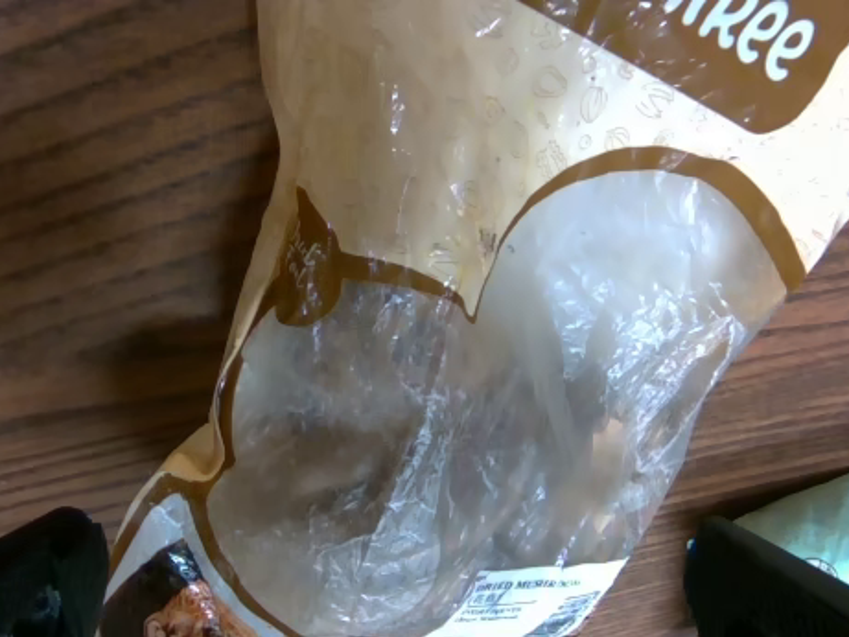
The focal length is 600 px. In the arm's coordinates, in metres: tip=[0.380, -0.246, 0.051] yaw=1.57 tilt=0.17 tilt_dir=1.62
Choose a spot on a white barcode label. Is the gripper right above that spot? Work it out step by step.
White barcode label: at (523, 608)
Going straight down, the gripper lands at: (366, 468)
Error right in the image ~ 0.037 m
Error up in the image ~ -0.047 m
Image right, in the arm's axes = (cos(yaw), sin(yaw)) = (cos(1.57), sin(1.57)) = (0.001, 1.000)
Image up, in the arm's axes = (-sin(yaw), cos(yaw)) = (-1.000, 0.001)
Move = error right * image right + error up * image up = 0.037 * (0.001, 1.000) + (-0.047) * (-1.000, 0.001) = (0.047, 0.037) m
Target = tip + move = (0.380, -0.246) + (0.047, 0.037) = (0.427, -0.209) m
Length of the move = sqrt(0.047**2 + 0.037**2) = 0.060 m
Lined up (within 0.02 m)? 0.060 >= 0.02, so no
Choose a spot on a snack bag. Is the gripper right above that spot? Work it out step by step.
Snack bag: at (581, 168)
Going straight down, the gripper lands at: (366, 468)
Error right in the image ~ 0.040 m
Error up in the image ~ 0.052 m
Image right, in the arm's axes = (cos(yaw), sin(yaw)) = (cos(1.57), sin(1.57)) = (0.001, 1.000)
Image up, in the arm's axes = (-sin(yaw), cos(yaw)) = (-1.000, 0.001)
Move = error right * image right + error up * image up = 0.040 * (0.001, 1.000) + 0.052 * (-1.000, 0.001) = (-0.052, 0.040) m
Target = tip + move = (0.380, -0.246) + (-0.052, 0.040) = (0.328, -0.206) m
Length of the move = sqrt((-0.052)**2 + 0.040**2) = 0.066 m
Lined up (within 0.02 m)? 0.066 >= 0.02, so no
